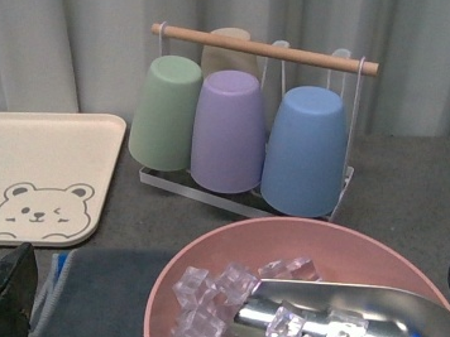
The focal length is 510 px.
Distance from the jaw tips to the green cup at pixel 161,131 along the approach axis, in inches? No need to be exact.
15 in
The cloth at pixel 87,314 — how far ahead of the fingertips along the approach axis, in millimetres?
222 mm
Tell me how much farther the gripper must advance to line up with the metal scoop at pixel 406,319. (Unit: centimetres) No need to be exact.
14 cm
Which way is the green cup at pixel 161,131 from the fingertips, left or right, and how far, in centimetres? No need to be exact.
Left: 4 cm
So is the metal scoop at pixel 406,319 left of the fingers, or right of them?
Right
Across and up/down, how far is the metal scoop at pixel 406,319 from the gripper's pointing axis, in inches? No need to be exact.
Right: 5 in / down: 7 in
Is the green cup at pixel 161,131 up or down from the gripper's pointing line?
Down
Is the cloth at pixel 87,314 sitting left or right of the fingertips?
Left
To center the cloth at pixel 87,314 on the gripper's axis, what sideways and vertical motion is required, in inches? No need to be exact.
Left: 4 in / down: 11 in
